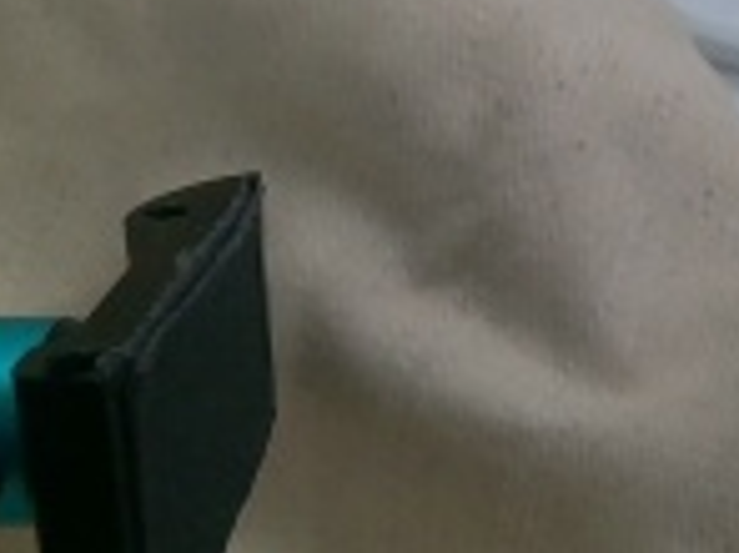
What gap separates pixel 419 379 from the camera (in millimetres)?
91

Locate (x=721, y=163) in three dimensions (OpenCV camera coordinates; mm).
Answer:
(31, -10, 92)

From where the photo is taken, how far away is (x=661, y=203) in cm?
9.0

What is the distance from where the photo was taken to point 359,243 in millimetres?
94

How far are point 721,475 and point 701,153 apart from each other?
0.089 ft

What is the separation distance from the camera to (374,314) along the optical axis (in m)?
0.093

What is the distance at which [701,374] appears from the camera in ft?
0.293

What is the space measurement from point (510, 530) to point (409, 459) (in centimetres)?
1.0

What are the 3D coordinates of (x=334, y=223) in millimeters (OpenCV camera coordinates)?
(-3, -5, 94)

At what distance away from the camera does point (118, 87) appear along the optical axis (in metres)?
0.095

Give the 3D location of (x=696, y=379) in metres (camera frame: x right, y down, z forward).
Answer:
(0.027, 0.009, 0.089)

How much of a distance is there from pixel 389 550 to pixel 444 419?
1.3 centimetres

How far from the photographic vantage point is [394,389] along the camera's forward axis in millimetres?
92

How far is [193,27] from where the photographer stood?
9.2 centimetres

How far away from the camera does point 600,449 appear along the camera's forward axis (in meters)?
0.087

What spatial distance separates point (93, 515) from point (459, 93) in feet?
0.139

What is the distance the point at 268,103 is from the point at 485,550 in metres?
0.041
